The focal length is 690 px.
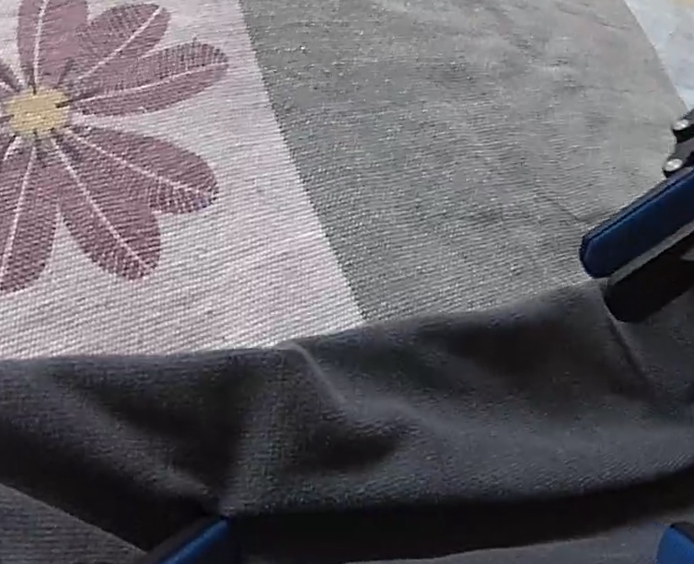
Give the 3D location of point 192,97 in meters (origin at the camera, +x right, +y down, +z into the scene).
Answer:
(-0.046, -0.054, 0.193)

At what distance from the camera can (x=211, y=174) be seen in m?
0.185

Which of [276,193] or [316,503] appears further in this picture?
[276,193]

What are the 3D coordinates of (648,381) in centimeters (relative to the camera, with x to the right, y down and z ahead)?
(10.0, 3.2, 21.2)

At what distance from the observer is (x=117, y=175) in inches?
6.82

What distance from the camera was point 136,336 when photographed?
15.7cm

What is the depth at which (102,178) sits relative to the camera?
171mm

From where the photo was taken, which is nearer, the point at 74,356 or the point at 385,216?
the point at 74,356

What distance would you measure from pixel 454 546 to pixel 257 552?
0.053 meters

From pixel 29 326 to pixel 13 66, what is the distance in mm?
78

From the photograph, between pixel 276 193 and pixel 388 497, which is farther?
pixel 276 193

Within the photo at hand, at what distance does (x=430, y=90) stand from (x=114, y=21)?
11.0 cm

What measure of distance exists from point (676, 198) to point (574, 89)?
0.271 feet

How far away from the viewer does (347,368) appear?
173 millimetres

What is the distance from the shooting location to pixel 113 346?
0.153 metres

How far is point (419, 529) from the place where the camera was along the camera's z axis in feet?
0.536

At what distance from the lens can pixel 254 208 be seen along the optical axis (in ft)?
0.610

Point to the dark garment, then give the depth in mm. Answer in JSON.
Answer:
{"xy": [456, 428], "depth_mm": 178}

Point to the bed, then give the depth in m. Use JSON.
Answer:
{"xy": [364, 23], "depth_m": 0.236}
